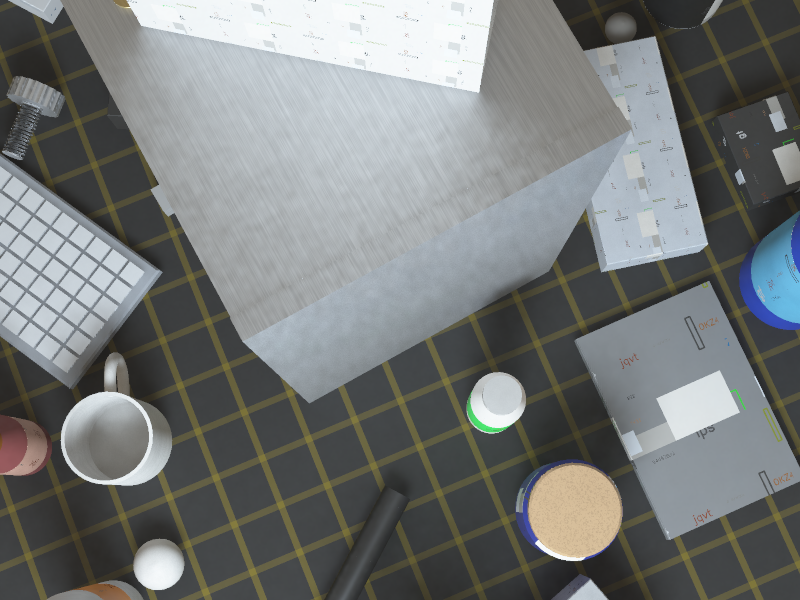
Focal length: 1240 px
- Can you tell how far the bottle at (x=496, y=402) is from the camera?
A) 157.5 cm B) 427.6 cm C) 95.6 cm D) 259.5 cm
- C)
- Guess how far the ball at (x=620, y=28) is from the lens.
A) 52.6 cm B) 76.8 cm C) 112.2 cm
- C)
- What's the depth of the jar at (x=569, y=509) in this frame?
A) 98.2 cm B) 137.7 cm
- A)
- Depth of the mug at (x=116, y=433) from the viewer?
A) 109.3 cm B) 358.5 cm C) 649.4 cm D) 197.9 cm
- A)
